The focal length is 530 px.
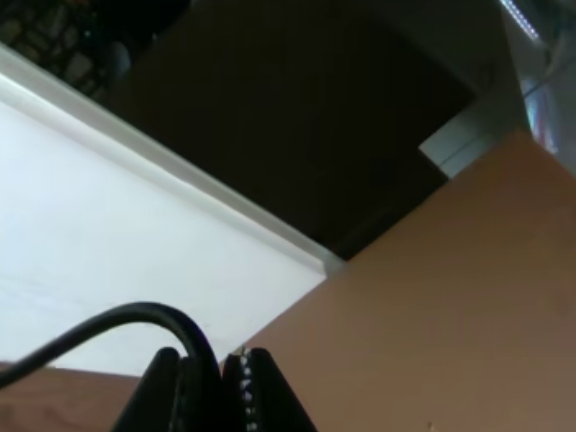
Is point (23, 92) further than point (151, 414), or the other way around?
point (23, 92)

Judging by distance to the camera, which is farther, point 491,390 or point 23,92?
point 491,390

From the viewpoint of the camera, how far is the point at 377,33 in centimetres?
111.2

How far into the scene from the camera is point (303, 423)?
0.070 meters

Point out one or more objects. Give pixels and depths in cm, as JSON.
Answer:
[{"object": "cardboard panel", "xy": [509, 306], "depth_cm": 86.7}]

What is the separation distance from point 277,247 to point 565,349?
17.14 inches

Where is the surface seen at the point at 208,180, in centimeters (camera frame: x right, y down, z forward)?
(-11.0, -4.8, 71.7)

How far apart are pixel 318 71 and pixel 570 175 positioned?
50.9 centimetres

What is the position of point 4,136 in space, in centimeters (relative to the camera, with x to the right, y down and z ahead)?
(-25.6, -7.1, 44.8)

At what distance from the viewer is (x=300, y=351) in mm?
997

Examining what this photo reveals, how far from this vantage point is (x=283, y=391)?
0.257ft

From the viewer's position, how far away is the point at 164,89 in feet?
4.170

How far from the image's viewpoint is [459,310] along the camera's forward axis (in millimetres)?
896

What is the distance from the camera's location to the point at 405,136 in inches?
40.29

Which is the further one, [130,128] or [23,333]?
[23,333]

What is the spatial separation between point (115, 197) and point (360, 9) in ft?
2.560

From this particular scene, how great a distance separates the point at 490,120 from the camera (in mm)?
1010

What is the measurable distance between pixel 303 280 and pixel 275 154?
0.951 feet
